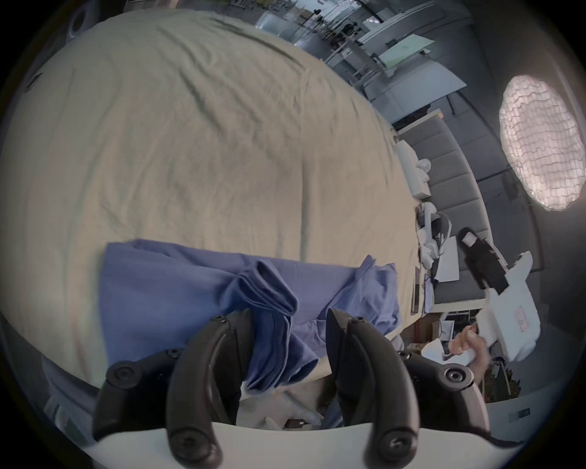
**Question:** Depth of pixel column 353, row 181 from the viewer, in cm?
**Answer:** 36.4

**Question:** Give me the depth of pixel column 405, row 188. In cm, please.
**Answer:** 64.6

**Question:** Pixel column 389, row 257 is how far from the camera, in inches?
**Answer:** 15.4

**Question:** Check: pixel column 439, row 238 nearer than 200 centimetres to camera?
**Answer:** Yes

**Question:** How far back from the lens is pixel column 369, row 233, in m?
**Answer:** 0.353

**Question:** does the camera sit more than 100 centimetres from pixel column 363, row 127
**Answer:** No

